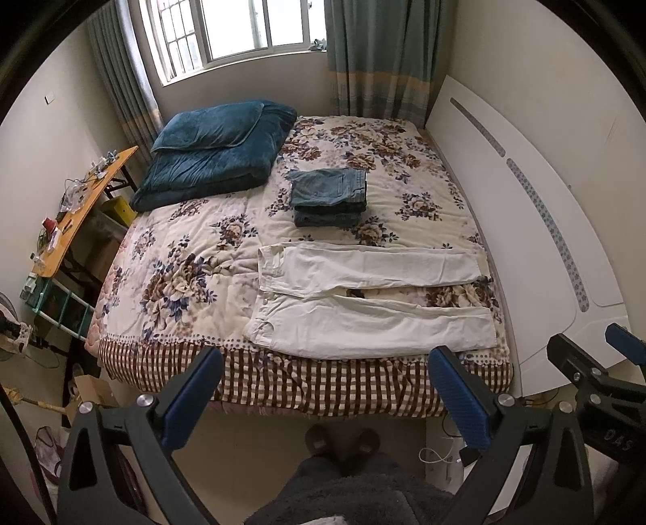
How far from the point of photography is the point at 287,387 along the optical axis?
621 mm

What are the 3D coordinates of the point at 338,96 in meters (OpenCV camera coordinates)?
(0.091, -1.283, 1.466)

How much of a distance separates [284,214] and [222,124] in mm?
710

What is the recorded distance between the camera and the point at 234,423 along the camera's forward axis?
1.09 m

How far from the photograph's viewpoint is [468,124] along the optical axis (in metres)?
1.03

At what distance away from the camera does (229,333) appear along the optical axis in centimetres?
71.7

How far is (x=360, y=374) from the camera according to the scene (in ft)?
2.09

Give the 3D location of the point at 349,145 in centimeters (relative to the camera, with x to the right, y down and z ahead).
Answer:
(13.0, -73.0, 128.6)

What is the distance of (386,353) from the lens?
650 millimetres

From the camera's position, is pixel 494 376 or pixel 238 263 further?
pixel 238 263

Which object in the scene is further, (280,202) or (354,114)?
(354,114)

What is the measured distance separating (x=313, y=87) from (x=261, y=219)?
4.188ft

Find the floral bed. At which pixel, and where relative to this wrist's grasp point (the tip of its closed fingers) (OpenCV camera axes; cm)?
[194,259], offset (-52.8, -8.9, 75.8)

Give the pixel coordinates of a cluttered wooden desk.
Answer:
(78, 215)

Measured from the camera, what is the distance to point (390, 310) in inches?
28.60

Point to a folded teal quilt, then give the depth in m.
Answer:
(214, 154), 1.097 m

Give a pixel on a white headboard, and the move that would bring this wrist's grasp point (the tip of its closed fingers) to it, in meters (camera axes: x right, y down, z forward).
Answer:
[521,226], offset (0.753, -0.212, 0.592)

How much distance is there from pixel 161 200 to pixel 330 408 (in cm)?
127.6

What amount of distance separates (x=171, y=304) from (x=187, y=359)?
23.7cm

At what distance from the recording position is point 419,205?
1.03m

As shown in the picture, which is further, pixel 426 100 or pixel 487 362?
pixel 426 100
